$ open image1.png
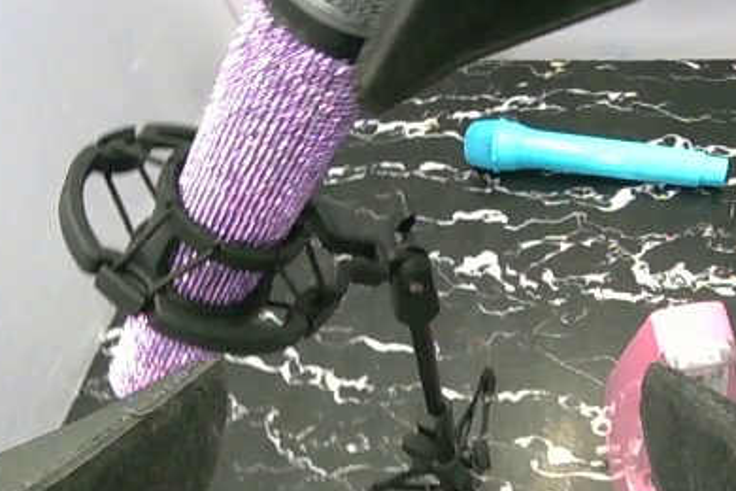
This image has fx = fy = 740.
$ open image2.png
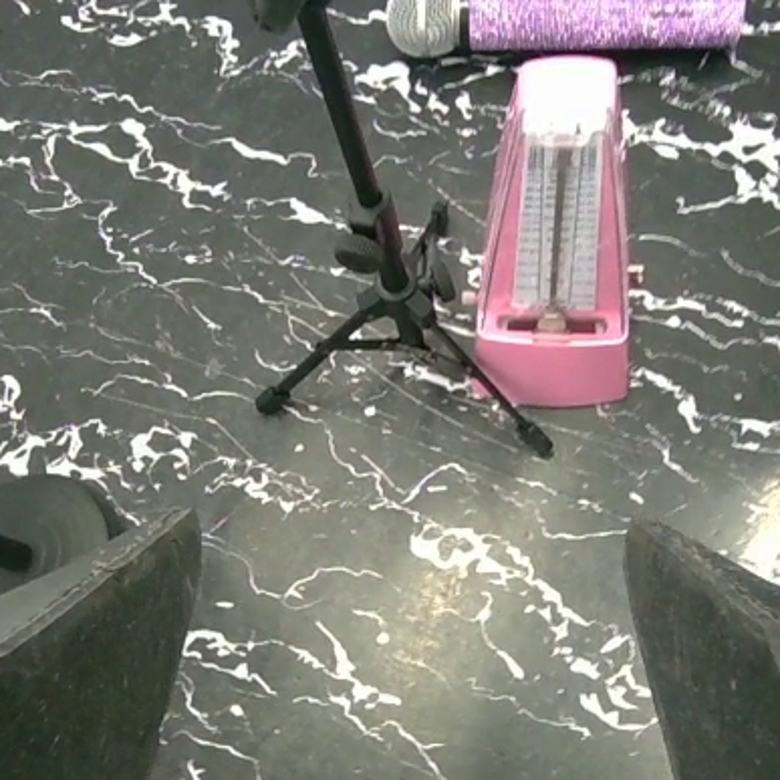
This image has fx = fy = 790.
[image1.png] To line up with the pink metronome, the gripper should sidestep right.
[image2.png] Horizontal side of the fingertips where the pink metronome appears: right
